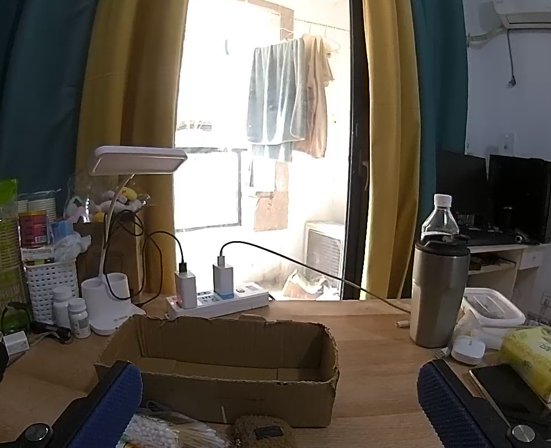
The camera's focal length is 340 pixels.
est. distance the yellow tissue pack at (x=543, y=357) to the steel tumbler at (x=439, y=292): 7 in
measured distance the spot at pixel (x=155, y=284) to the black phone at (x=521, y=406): 29 in
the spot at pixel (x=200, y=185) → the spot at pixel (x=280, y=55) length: 39 in
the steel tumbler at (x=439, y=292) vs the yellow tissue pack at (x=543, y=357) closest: the yellow tissue pack
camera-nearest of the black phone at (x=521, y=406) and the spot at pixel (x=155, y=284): the black phone at (x=521, y=406)
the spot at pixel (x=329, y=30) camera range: 69 in
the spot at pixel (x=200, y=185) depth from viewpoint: 86 in
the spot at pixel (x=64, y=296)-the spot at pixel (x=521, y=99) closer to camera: the spot at pixel (x=64, y=296)
